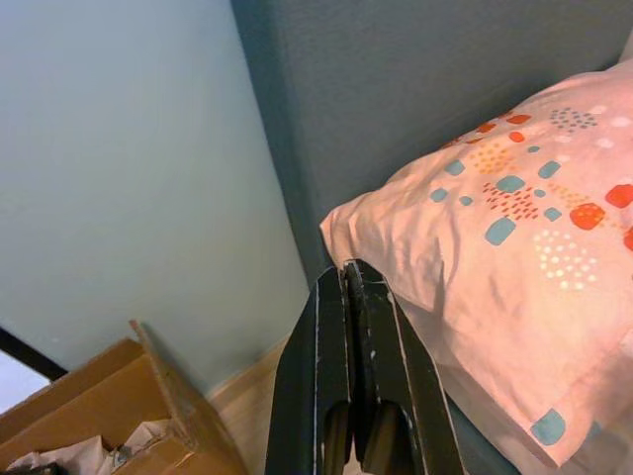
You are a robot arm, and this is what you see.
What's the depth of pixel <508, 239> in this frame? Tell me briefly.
That's 17.2 inches.

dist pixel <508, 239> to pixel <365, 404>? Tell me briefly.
That's roughly 16.4 inches.

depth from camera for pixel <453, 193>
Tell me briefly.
The camera is 19.7 inches from pixel <453, 193>.

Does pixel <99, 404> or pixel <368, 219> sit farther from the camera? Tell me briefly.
Pixel <99, 404>, I'd say.

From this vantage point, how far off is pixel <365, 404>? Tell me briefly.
2.8 inches.

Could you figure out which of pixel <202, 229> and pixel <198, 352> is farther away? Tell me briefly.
Pixel <198, 352> is further away.

